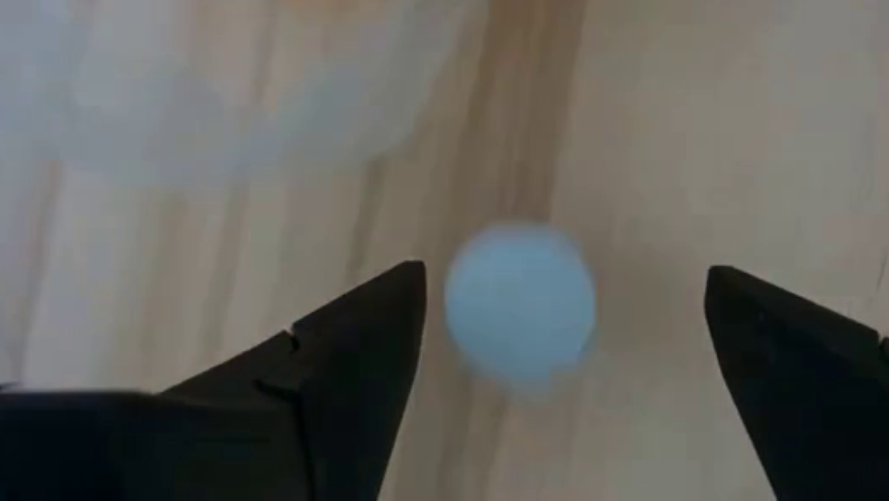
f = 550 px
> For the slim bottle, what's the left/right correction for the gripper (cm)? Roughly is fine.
1 left
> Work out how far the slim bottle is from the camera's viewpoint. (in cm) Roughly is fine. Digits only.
10
